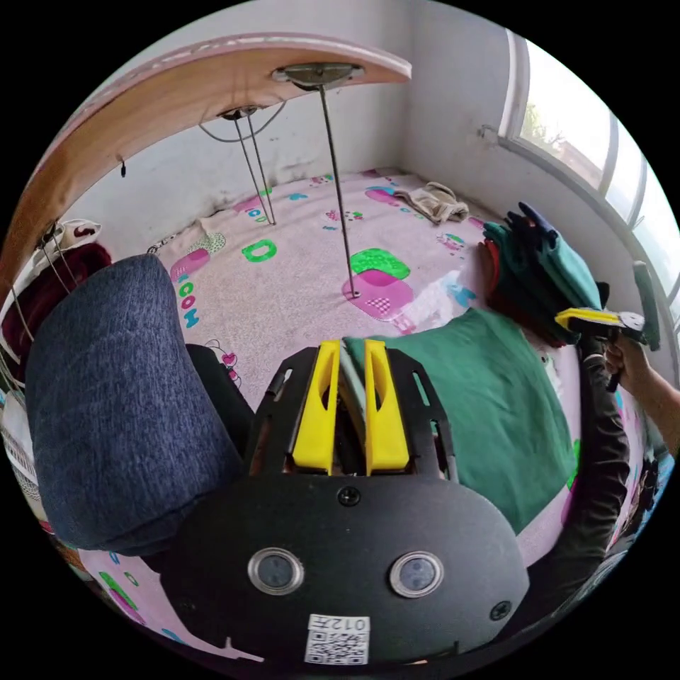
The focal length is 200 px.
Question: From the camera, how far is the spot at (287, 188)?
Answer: 97.7 centimetres

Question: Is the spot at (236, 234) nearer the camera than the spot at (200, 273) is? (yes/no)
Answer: no

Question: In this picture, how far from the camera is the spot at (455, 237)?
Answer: 72.5 centimetres

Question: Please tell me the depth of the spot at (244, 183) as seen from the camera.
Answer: 86.5 centimetres

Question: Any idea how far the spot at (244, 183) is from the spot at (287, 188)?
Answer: 27.3 centimetres

